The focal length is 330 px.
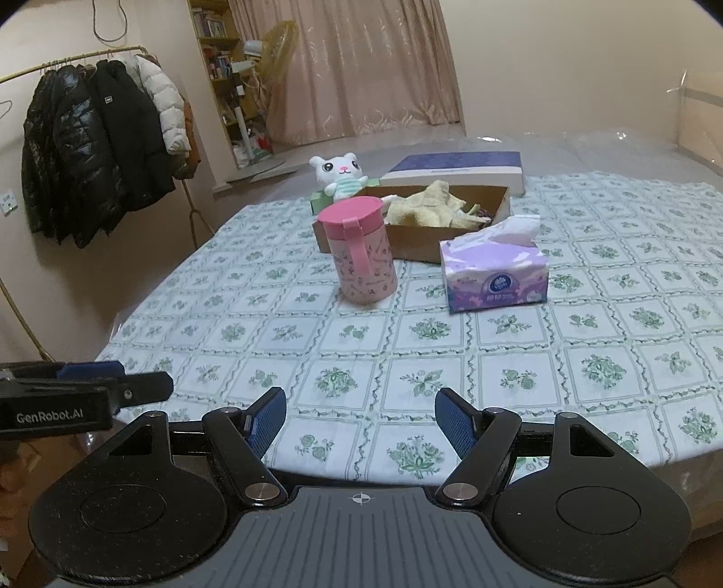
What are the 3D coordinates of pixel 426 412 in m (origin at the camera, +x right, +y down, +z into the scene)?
(0.066, 0.100, 0.325)

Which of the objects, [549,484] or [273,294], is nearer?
[549,484]

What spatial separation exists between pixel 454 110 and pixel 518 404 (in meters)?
2.15

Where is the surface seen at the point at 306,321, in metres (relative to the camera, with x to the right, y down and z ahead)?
(-0.080, 0.013, 0.492)

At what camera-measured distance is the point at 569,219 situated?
56.3 centimetres

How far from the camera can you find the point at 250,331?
50.1 cm

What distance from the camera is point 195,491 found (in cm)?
5.3

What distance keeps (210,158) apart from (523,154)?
1723 mm

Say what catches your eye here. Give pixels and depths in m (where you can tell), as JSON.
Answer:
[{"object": "bookshelf", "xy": [217, 54], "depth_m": 1.750}, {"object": "coat rack", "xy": [92, 55]}]

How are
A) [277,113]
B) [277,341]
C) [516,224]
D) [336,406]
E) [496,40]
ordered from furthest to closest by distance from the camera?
[277,113]
[496,40]
[277,341]
[516,224]
[336,406]

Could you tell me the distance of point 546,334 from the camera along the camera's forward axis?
357mm

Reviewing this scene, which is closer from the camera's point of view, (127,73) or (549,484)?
(549,484)

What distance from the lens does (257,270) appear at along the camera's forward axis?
0.67m

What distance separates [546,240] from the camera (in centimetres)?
52.0

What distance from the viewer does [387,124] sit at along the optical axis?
210.0 centimetres

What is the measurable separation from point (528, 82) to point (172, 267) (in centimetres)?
205.0

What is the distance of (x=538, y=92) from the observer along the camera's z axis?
1156 mm

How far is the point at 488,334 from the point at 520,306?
71mm
